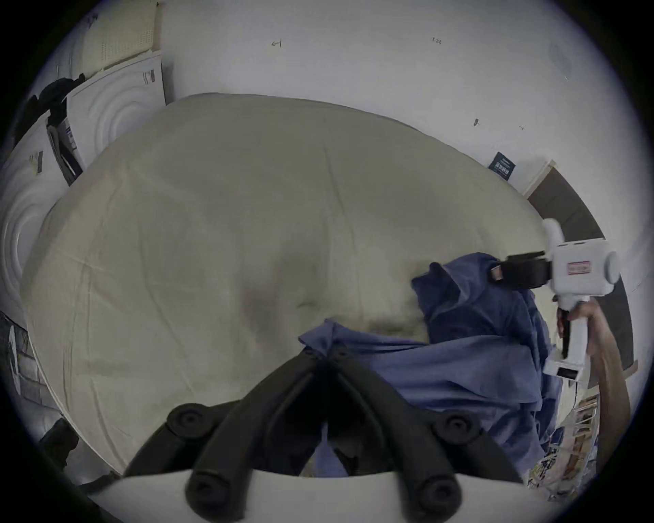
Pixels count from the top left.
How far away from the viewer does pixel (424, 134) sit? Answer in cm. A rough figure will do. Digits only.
64
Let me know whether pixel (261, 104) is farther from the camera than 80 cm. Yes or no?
No.
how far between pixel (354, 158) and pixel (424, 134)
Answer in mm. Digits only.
585
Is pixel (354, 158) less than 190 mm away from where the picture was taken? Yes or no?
No.
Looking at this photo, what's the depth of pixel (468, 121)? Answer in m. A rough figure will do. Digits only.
0.59
